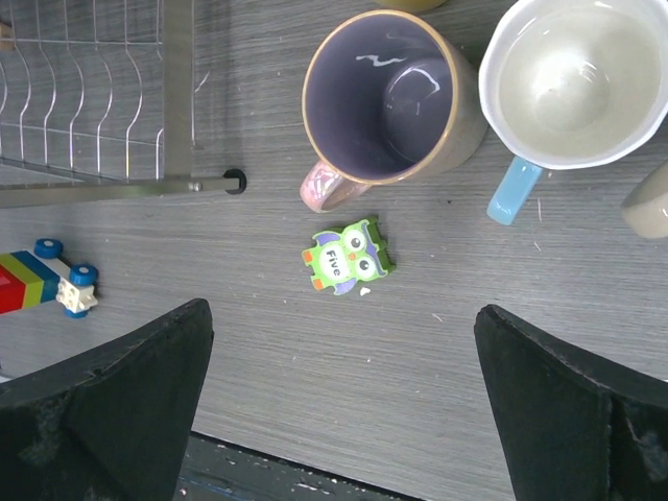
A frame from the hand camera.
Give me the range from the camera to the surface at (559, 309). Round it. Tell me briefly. The surface at (559, 309) sits 32 centimetres from the camera.
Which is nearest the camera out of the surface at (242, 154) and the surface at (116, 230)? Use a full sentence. In the comparison between the surface at (242, 154) and the surface at (116, 230), the closer to the camera is the surface at (242, 154).
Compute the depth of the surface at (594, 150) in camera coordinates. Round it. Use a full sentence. By my estimate, the surface at (594, 150) is 20 centimetres from the camera.
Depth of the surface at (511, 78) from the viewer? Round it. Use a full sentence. Seen from the camera, the surface at (511, 78) lies at a depth of 21 centimetres.
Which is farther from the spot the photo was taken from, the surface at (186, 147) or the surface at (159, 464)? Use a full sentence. Between the surface at (159, 464) and the surface at (186, 147), the one that lies farther from the camera is the surface at (186, 147).
